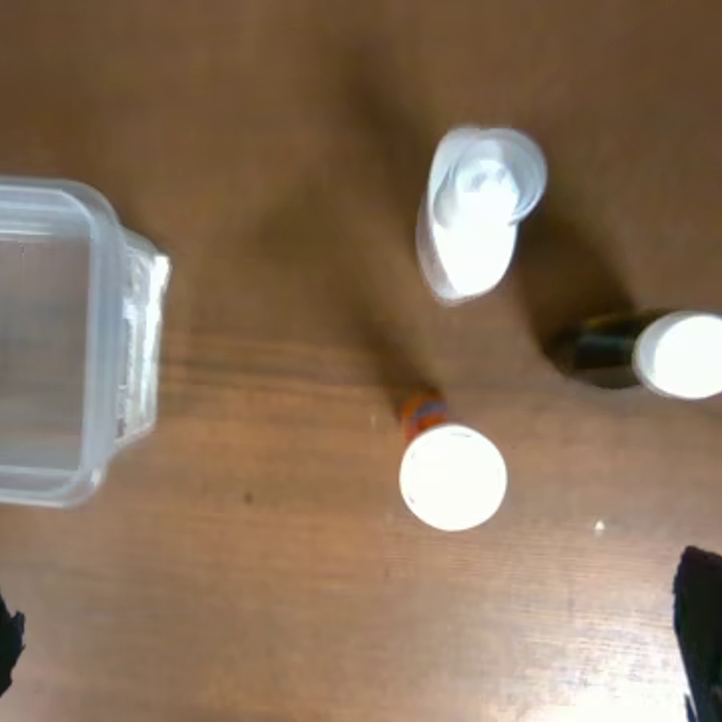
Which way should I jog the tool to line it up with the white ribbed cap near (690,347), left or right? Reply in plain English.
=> With respect to the fingers, the white ribbed cap near (690,347) is located on the right.
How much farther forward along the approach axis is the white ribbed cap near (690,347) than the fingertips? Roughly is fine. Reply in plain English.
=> The forward distance from the fingertips along the tool axis to the white ribbed cap near (690,347) is 14 cm.
